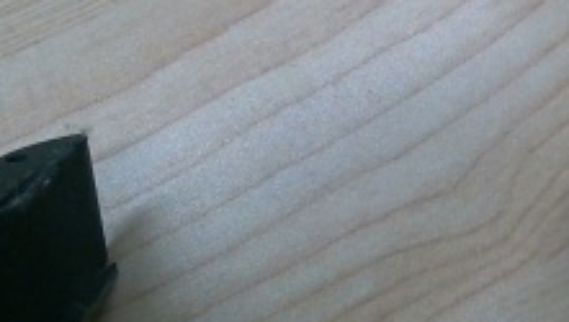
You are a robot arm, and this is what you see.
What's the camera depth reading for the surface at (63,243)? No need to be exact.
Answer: 3 in, roughly.
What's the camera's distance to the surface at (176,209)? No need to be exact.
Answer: That's 4 in.
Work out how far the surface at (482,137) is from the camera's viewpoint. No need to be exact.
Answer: About 4 in.
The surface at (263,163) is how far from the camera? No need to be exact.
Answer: Roughly 4 in from the viewpoint.
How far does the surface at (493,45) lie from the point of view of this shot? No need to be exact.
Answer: Close to 4 in.
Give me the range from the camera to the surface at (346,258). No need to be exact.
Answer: 4 in, roughly.
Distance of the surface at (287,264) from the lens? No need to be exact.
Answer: The camera is 4 in from the surface at (287,264).
